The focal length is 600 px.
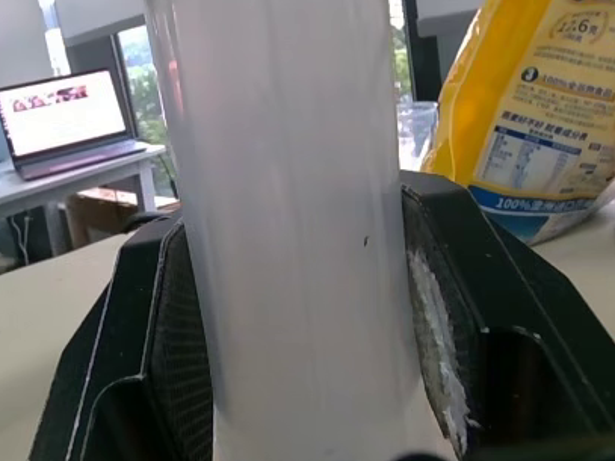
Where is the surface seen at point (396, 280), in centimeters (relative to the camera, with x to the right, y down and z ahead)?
(1.2, 0.7, 8.5)

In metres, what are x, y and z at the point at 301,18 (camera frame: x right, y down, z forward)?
(-0.001, -0.026, 0.073)

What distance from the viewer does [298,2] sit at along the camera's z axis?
2.85 inches

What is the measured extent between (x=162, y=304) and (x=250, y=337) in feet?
0.052

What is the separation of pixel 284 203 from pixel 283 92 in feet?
0.046

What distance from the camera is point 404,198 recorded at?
8.4cm

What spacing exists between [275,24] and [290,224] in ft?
0.082

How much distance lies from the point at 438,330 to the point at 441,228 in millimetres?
12

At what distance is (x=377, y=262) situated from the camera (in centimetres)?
8.2

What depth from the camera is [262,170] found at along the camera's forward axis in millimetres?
76

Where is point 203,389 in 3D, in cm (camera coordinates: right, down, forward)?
(-1.4, 2.2, 8.2)

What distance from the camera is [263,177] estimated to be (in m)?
0.076

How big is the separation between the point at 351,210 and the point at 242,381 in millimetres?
29

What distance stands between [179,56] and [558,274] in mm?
52

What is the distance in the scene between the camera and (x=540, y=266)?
6.9 centimetres

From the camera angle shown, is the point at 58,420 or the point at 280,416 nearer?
the point at 58,420

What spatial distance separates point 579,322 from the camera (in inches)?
2.64

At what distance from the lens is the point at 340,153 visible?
7.7 cm

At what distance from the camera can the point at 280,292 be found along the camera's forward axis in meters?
0.080
